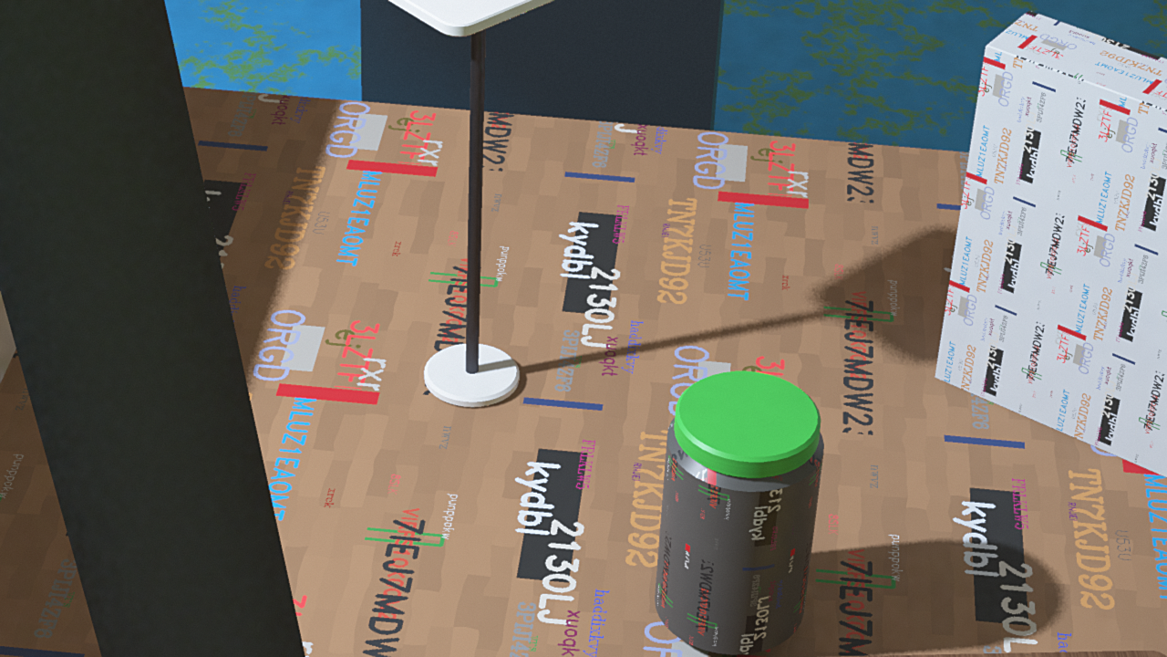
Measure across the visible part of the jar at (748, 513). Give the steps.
True size: about 8.6 cm
Endpoints: (662, 504), (814, 521)
Size in the image = sqrt((814 - 662)^2 + (521 - 504)^2) = 153 px
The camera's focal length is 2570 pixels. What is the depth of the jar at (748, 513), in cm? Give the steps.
Distance from the camera = focal length * true size / size in the image = 2570 * 8.6 / 153 = 144.5 cm
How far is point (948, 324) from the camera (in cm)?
168.4
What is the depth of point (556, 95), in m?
2.688
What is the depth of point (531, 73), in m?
2.675
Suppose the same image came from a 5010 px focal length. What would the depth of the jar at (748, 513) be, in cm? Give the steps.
Distance from the camera = focal length * true size / size in the image = 5010 * 8.6 / 153 = 281.6 cm
